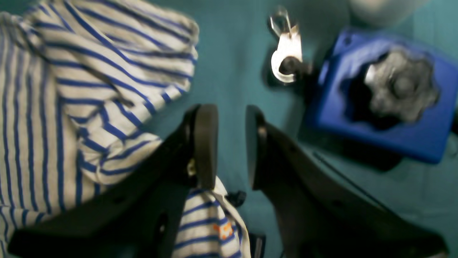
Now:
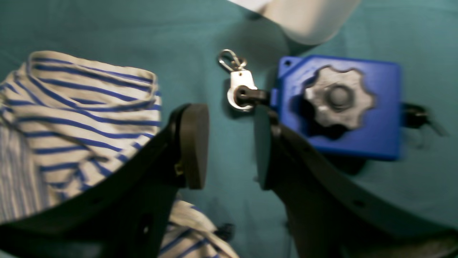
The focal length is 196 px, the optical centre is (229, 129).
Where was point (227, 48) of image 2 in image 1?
[282, 9]
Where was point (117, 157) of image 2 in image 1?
[144, 103]
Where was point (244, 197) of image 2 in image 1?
hidden
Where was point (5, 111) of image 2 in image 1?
[30, 34]
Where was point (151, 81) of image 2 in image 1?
[191, 32]
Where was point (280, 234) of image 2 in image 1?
hidden
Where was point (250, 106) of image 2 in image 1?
[293, 80]
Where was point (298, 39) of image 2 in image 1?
[363, 17]
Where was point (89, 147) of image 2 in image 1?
[117, 87]
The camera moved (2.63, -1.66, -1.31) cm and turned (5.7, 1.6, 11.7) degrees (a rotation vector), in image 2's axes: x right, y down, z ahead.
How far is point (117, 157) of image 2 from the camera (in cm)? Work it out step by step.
Same point in image 1: (144, 103)
Lens distortion: small
With the camera's turn undone = (144, 103) rotated by (-5.7, -1.6, -11.7) degrees = (136, 141)
Shift in x = 136 - 117 = 19 px
Pixels from centre = 136 - 229 = -93 px
Depth = (focal length * move right - pixels from centre * move ahead) / shift = (196 * 2.63 - (-93) * (-1.31)) / 19 = (515.48 - 121.83) / 19 = 393.65 / 19 = 20.7 cm
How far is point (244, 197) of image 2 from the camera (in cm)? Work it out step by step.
Same point in image 1: hidden, so can't triangulate
Depth ≈ 21.9 cm
